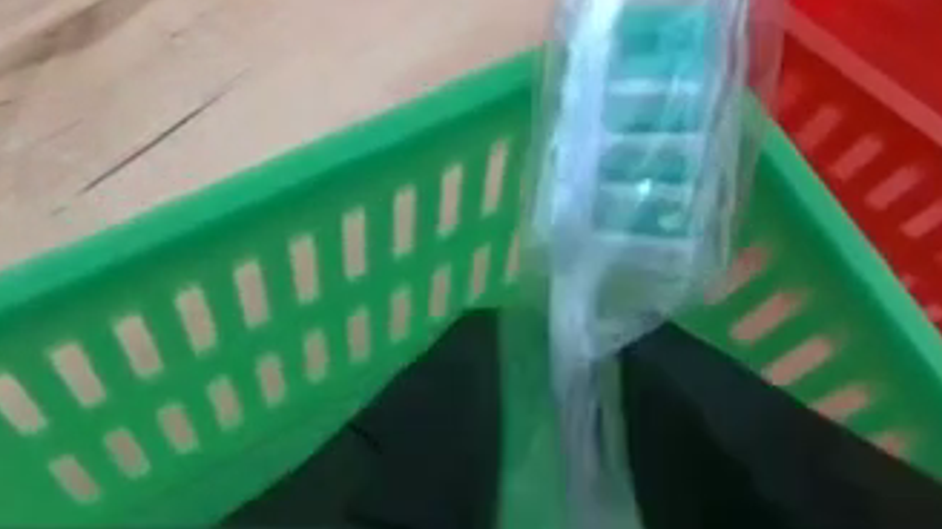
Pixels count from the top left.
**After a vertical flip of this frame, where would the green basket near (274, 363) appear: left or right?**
left

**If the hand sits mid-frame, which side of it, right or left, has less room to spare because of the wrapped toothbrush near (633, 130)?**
right

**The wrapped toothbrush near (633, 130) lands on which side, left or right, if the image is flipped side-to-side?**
left

